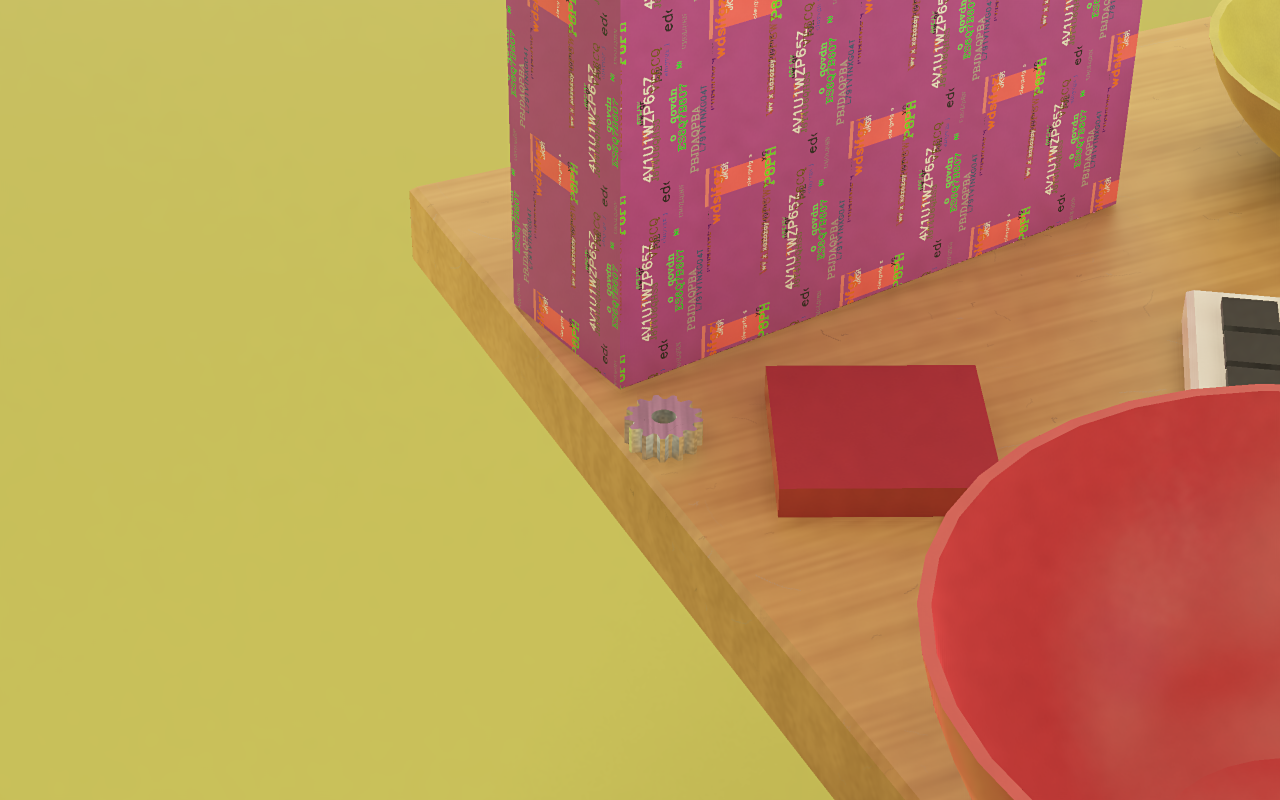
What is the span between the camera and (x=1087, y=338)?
2.389ft

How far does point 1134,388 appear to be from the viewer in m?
0.706

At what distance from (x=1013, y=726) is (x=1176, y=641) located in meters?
0.059

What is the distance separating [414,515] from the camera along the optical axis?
73.60 inches

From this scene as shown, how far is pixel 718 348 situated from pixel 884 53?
98 millimetres

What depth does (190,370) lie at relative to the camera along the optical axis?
203.7 centimetres

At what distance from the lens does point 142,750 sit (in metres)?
1.645

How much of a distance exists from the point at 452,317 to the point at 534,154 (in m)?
1.416

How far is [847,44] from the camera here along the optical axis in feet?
2.265

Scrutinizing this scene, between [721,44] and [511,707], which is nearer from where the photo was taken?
[721,44]

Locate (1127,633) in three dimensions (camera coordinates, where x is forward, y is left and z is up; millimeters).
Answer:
(574, -115, -55)

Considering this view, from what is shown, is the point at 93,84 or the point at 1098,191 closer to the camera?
the point at 1098,191

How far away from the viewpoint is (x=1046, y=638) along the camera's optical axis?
560mm

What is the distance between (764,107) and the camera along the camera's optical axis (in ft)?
2.241

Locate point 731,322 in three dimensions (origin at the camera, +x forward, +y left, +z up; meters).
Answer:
(0.716, -0.027, 0.023)

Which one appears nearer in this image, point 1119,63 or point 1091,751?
point 1091,751

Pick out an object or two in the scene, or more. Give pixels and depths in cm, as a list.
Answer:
- gear (663, 428): 67.3 cm

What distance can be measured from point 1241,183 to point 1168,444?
259mm
